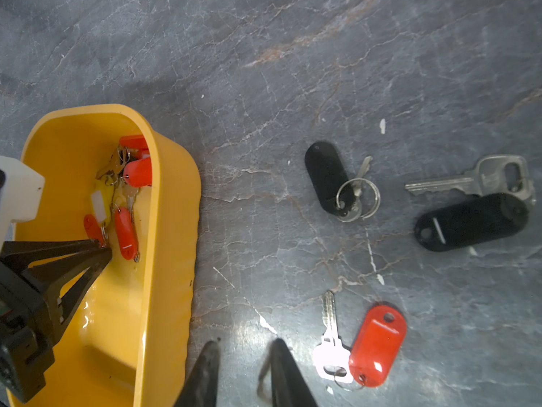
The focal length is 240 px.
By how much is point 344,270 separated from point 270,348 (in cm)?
7.8

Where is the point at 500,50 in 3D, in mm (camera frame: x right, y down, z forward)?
(123, -77, 148)

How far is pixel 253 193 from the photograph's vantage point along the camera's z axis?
0.191 metres

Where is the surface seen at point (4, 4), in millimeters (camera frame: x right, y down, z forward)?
(-413, -287, 335)

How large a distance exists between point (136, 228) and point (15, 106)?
299mm

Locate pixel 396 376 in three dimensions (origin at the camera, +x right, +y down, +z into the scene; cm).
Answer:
(7.5, 9.8, 15.6)

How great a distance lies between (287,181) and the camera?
0.599 ft

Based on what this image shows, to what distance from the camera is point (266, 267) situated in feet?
0.607

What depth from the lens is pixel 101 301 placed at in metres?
0.238

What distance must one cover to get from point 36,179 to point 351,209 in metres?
0.192

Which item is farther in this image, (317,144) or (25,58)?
(25,58)

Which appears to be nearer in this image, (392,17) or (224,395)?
(392,17)

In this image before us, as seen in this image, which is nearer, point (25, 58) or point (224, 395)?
point (224, 395)

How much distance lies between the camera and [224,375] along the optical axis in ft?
0.632

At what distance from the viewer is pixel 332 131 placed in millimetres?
174

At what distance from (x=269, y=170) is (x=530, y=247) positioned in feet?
0.491

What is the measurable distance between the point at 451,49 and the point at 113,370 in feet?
1.191

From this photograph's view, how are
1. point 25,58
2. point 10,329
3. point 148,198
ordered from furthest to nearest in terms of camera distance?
point 25,58 → point 148,198 → point 10,329

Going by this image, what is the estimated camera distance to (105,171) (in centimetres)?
23.4

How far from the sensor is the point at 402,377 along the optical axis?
0.156m

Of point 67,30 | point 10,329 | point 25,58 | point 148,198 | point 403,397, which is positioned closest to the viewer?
point 10,329

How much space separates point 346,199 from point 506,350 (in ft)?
0.353

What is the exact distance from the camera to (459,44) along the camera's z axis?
0.505ft
